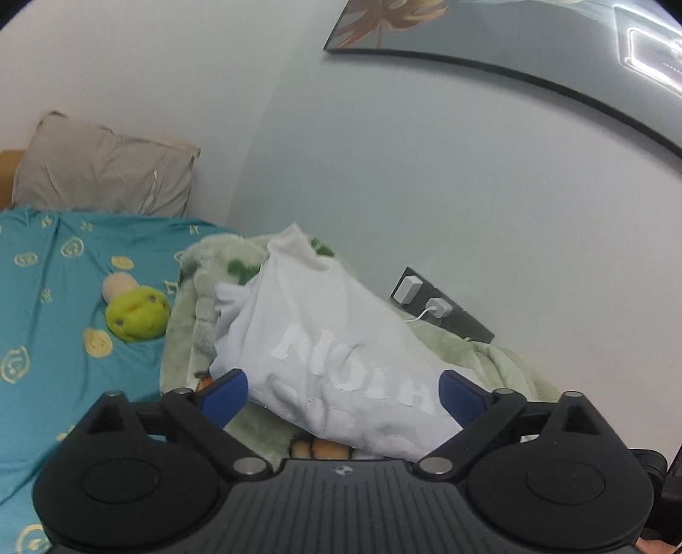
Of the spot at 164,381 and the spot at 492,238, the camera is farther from the spot at 492,238.
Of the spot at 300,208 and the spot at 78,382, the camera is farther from the spot at 300,208.
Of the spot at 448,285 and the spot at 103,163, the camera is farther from the spot at 103,163.
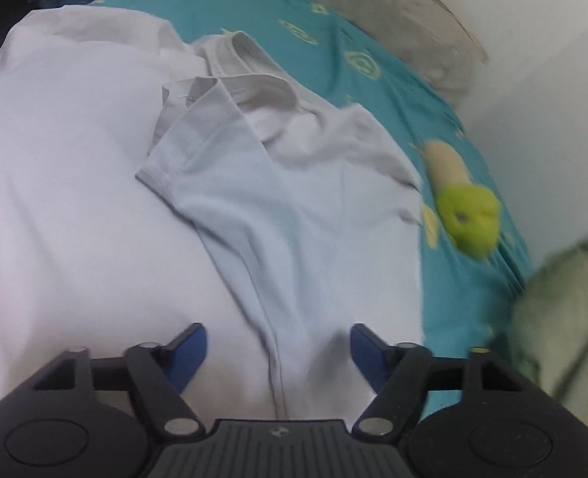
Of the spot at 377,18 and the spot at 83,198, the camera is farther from the spot at 377,18.
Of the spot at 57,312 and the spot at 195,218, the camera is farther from the spot at 195,218.
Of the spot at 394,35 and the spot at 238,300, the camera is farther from the spot at 394,35.
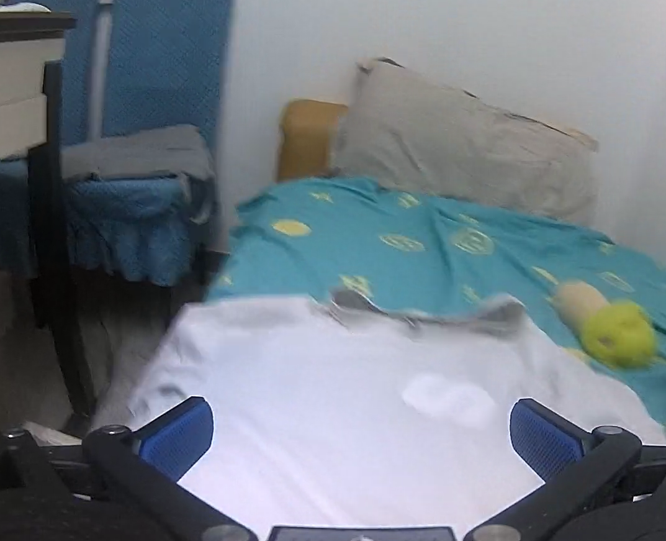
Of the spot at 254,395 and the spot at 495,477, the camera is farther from the spot at 254,395.
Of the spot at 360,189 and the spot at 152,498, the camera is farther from the spot at 360,189.
